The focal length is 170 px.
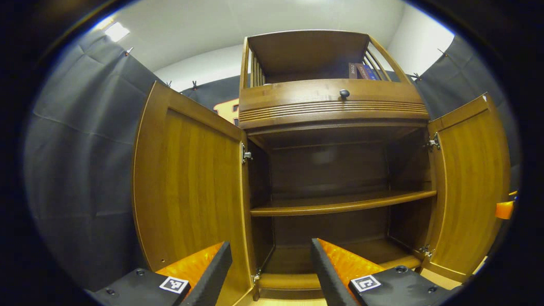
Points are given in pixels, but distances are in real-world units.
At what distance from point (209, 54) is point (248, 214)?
2.257 metres

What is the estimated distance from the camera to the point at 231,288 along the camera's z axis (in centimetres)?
22.9

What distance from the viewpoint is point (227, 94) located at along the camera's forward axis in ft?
3.540

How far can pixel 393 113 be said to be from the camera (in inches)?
13.91

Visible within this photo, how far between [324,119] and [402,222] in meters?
0.572

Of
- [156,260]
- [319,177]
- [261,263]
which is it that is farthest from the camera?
[319,177]

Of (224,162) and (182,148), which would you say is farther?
(224,162)

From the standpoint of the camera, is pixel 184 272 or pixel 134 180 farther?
pixel 134 180

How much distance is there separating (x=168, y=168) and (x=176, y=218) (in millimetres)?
73

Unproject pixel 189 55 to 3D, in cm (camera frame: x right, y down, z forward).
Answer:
(-120.6, -170.8, 185.3)

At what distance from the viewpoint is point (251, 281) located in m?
0.317

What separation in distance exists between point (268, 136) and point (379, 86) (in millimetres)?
384

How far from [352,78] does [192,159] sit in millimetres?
710

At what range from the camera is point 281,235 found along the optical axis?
0.688 m

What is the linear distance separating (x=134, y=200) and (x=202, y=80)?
4.578ft

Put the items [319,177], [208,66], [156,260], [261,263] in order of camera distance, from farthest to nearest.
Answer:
1. [208,66]
2. [319,177]
3. [261,263]
4. [156,260]

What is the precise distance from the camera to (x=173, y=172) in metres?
0.184

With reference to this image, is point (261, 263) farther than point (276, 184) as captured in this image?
No

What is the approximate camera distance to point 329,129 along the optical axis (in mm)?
407

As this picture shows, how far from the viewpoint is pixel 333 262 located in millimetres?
86

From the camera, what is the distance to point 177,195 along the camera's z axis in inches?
7.25

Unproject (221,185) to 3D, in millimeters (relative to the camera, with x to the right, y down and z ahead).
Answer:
(-96, 68, 297)

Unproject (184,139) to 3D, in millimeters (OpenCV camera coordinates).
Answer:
(-124, -24, 211)
